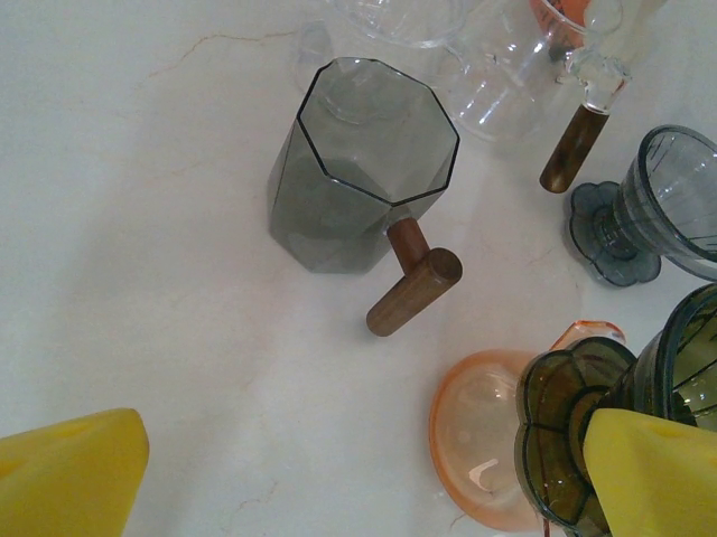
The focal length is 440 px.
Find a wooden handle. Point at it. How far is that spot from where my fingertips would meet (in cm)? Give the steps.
Where the fingertips would meet: pixel (366, 431), depth ≈ 9.4 cm
Wooden handle: pixel (578, 139), depth ≈ 29.7 cm
Ahead = object depth - fingertip depth = 29.7 - 9.4 = 20.3 cm
Right of the fingertips ≈ 14.7 cm
Down from the fingertips ≈ -12.2 cm
Straight-line distance = √(ahead² + right² + down²) = √(20.3² + 14.7² + (-12.2)²) = 27.9 cm
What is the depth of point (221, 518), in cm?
22.0
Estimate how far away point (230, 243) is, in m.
0.268
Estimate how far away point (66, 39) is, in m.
0.279
